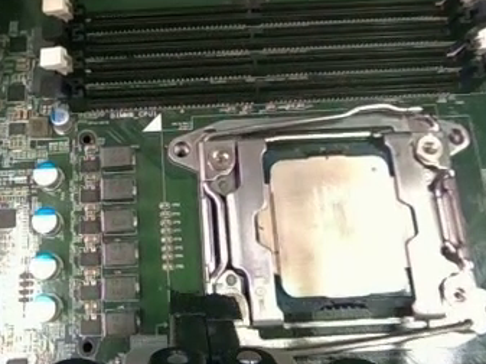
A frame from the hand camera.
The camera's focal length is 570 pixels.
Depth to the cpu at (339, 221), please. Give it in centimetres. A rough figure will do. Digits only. 18
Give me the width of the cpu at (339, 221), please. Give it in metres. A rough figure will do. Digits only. 0.05
